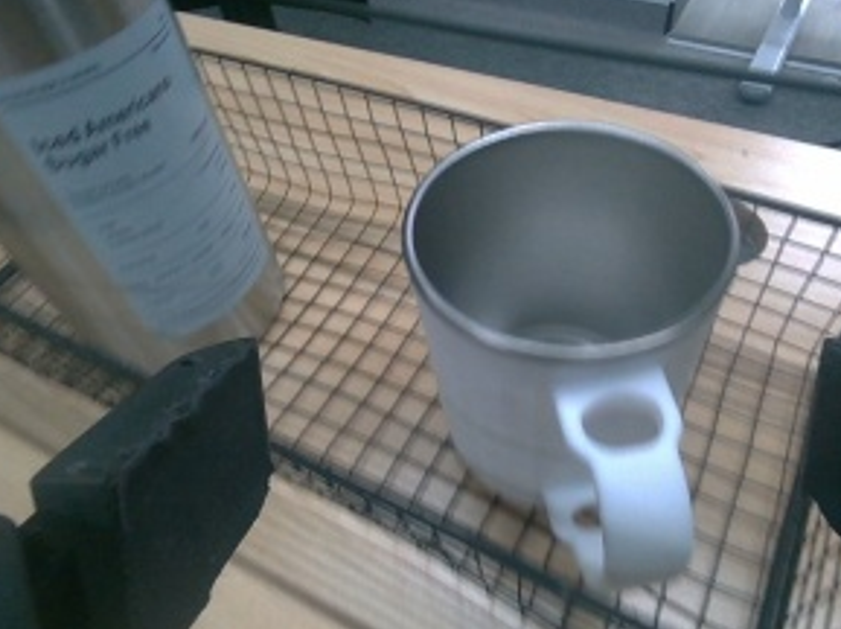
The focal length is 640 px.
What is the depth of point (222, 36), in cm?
45.2
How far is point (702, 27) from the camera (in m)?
1.577
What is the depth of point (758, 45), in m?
1.513
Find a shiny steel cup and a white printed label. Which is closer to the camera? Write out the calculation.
Shiny steel cup: pixel (571, 237), depth ≈ 22.4 cm
White printed label: pixel (106, 115), depth ≈ 17.9 cm
Depths: 17.9 < 22.4
Closer to the camera: white printed label
